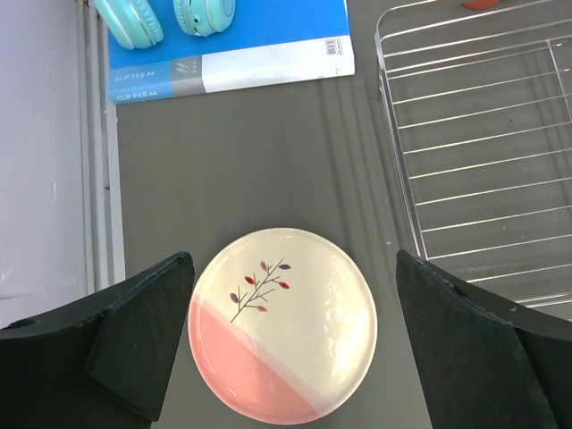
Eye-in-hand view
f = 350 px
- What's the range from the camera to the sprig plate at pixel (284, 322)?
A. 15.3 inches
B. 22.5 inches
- A
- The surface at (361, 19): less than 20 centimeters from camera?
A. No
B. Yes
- A
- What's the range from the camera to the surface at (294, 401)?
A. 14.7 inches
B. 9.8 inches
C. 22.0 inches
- A
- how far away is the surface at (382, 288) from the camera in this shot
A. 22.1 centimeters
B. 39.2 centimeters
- B
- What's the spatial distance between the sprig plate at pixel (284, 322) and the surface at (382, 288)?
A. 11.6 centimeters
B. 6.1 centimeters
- A
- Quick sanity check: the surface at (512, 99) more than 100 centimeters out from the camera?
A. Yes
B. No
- B
